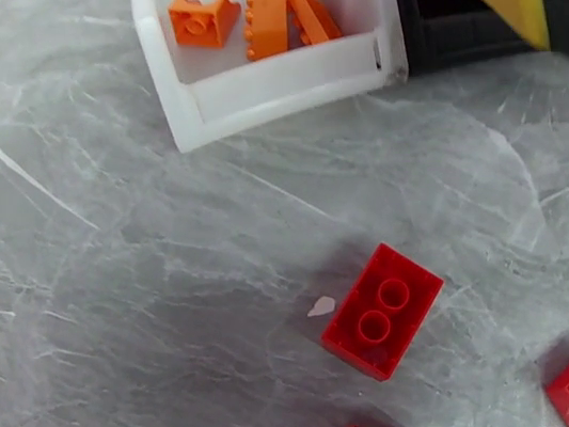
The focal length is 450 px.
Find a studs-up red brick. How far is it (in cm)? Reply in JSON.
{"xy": [382, 310], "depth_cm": 18.4}
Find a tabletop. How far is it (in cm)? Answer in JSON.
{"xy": [145, 280], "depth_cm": 19.9}
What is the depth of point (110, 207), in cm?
20.9
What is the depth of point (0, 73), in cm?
23.7
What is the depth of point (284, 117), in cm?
23.4
